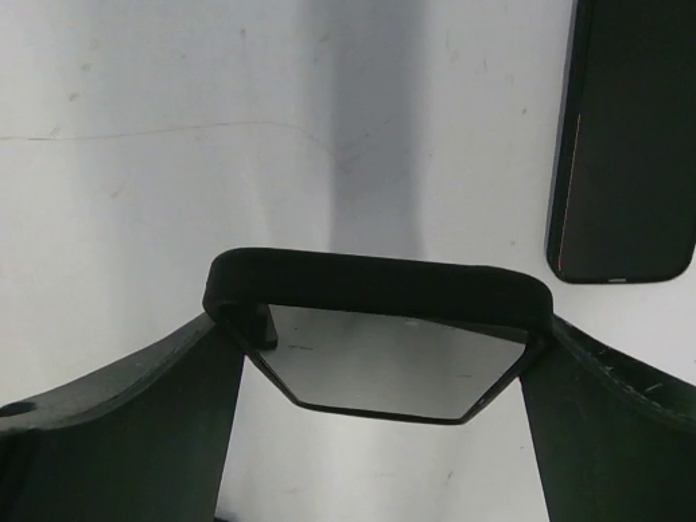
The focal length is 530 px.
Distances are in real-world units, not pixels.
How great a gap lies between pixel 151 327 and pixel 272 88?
147mm

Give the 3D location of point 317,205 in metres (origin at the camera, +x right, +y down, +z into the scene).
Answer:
(-0.015, -0.028, 0.265)

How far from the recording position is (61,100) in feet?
0.806

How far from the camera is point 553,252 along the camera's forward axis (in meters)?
0.267

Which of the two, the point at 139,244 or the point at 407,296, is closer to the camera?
the point at 407,296

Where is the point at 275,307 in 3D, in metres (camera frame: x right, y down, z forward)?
(-0.015, 0.009, 0.110)

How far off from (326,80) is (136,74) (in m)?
0.085

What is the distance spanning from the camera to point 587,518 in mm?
89

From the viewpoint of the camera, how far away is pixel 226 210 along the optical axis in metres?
0.267

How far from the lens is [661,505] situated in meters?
0.065

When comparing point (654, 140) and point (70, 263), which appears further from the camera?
point (70, 263)

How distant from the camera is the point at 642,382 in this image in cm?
8.2

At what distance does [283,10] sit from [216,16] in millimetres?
29

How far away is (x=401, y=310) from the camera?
10.4 cm

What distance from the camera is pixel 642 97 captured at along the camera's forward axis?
0.762 feet

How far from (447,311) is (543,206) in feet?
0.602

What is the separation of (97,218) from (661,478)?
0.878 ft

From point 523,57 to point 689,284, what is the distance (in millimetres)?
162

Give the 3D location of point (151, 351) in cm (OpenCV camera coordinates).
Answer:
(-3.7, 1.7, 10.2)

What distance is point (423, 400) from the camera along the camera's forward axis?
17.6 cm

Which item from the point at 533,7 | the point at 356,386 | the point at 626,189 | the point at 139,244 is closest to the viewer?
the point at 356,386

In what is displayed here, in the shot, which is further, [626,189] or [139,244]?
[139,244]

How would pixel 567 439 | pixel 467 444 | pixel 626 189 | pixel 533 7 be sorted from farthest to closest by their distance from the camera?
pixel 467 444
pixel 626 189
pixel 533 7
pixel 567 439
